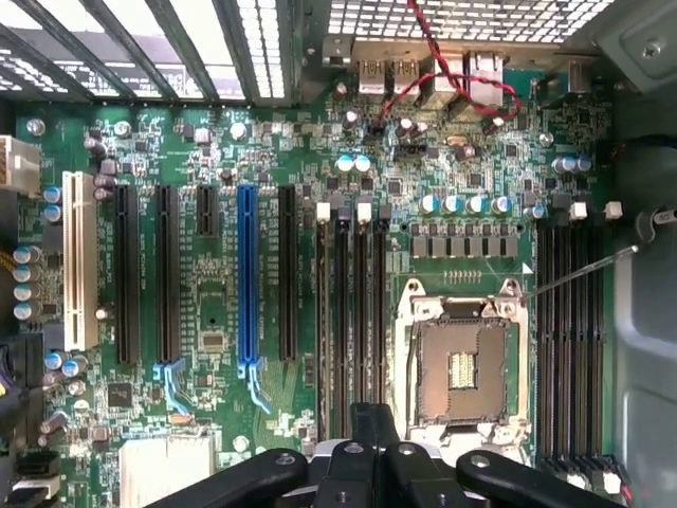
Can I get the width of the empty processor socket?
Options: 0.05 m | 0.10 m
0.05 m
